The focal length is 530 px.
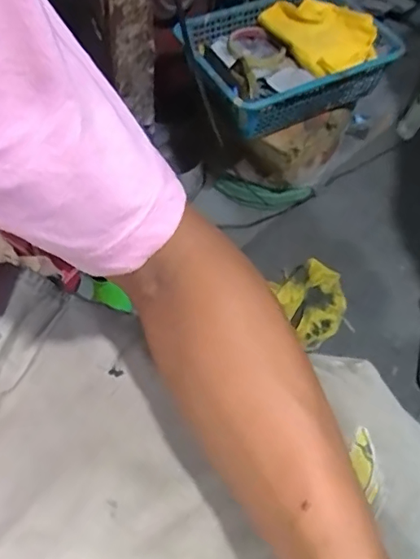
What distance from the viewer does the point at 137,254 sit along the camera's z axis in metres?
0.27

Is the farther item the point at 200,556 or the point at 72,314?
the point at 72,314

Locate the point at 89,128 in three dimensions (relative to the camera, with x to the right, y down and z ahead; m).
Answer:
(-0.053, -0.067, 0.231)

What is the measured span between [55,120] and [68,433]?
0.19 m

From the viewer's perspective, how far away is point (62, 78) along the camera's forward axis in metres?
0.22

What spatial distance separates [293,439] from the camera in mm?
248

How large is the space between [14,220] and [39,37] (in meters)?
0.08

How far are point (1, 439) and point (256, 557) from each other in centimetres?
17.0

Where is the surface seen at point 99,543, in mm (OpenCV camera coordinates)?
(-60, 142, 291)

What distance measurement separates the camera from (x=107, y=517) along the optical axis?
295mm

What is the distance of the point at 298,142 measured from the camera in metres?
0.82

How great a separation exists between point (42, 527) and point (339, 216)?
794 mm

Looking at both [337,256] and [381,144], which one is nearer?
[337,256]

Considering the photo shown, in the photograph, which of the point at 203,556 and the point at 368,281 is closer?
the point at 203,556

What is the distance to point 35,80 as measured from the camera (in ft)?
0.70

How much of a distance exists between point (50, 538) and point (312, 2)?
916 mm

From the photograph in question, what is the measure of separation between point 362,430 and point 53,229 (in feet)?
0.66

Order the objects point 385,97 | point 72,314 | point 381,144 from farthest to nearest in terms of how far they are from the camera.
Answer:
point 385,97, point 381,144, point 72,314

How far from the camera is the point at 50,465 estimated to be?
0.32 metres

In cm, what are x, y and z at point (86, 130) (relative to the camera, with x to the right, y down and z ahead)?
(-5.4, -6.5, 22.9)

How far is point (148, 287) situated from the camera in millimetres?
300

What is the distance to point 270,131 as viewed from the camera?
823mm

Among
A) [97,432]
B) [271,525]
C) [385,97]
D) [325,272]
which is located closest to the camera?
[271,525]
